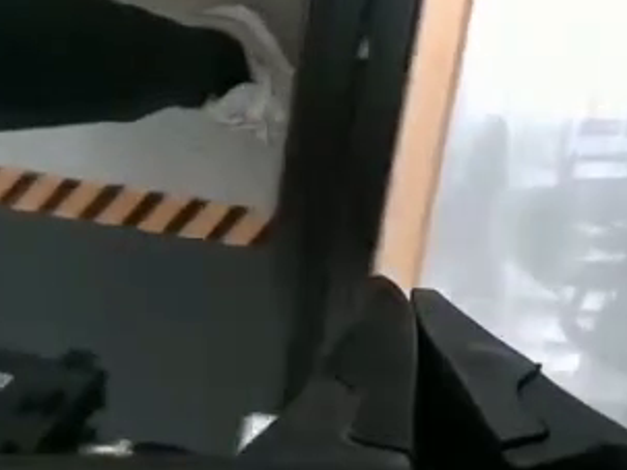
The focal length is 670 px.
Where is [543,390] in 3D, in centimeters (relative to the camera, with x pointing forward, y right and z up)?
(7.0, 2.4, -1.6)

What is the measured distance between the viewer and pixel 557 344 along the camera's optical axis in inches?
5.22

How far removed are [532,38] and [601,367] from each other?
0.220 feet

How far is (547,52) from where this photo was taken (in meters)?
0.116

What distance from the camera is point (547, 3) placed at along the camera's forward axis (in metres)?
0.113

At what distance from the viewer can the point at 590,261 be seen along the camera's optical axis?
0.127 metres

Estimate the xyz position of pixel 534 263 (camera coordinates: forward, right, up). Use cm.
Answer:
(12.8, 4.3, -0.6)

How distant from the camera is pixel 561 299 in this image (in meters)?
0.130

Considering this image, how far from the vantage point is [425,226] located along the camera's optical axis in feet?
0.404

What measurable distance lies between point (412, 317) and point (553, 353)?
55mm

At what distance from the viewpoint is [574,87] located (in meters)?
0.117

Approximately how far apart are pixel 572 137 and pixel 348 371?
71 millimetres

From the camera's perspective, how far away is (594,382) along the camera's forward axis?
0.134 meters

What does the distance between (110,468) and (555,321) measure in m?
0.113

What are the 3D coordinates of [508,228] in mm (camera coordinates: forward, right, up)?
(126, 37, 1)

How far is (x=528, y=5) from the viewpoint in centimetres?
11.4

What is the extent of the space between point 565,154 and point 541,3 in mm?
28
